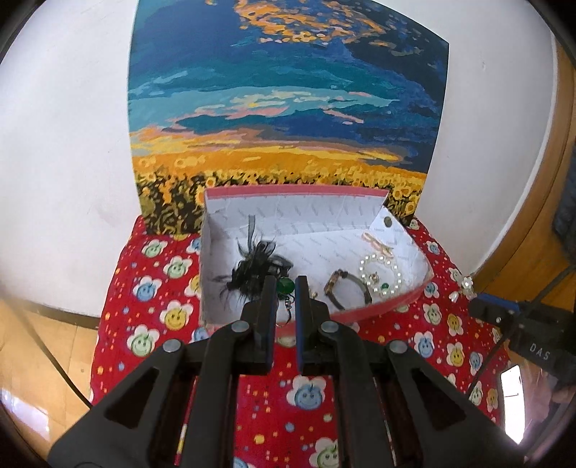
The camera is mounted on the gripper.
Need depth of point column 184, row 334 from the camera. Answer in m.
About 0.201 m.
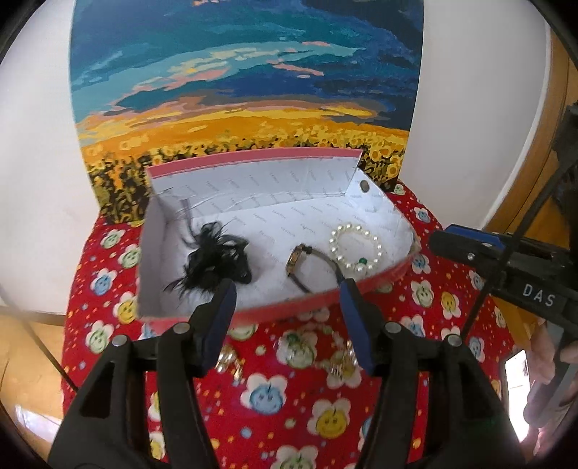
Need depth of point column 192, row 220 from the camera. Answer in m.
About 0.279 m.
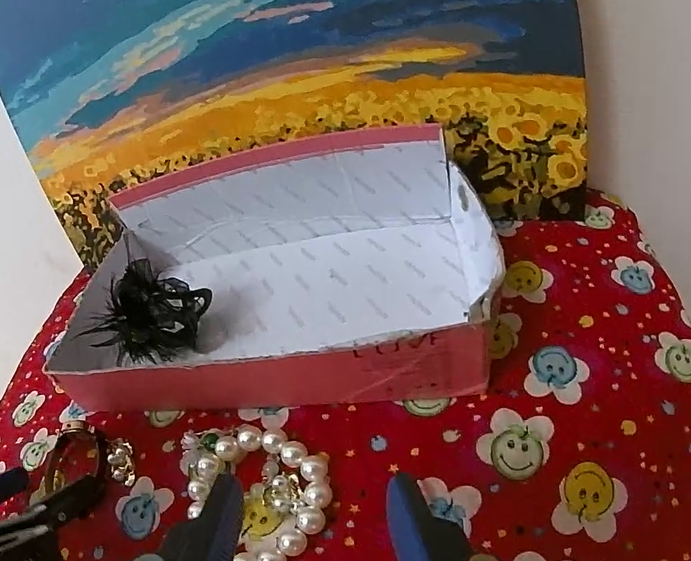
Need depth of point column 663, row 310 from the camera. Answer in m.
About 0.225 m.
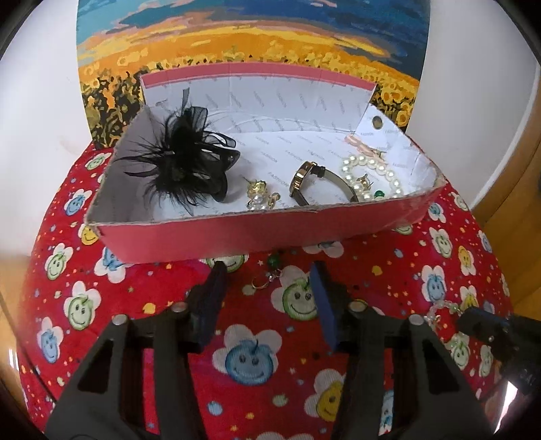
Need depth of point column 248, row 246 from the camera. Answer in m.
About 0.129 m.
